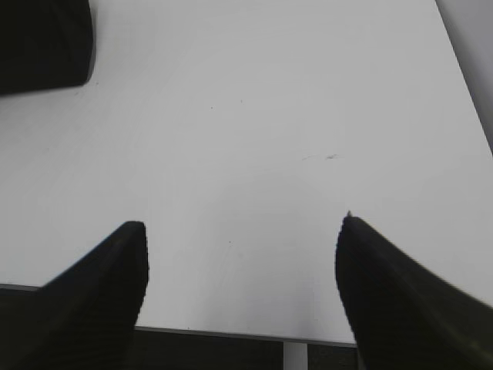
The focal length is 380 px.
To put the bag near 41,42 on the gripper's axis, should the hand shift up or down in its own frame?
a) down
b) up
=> b
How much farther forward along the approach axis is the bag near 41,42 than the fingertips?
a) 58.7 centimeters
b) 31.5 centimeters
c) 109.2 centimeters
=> b
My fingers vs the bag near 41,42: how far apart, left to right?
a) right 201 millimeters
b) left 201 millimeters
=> b
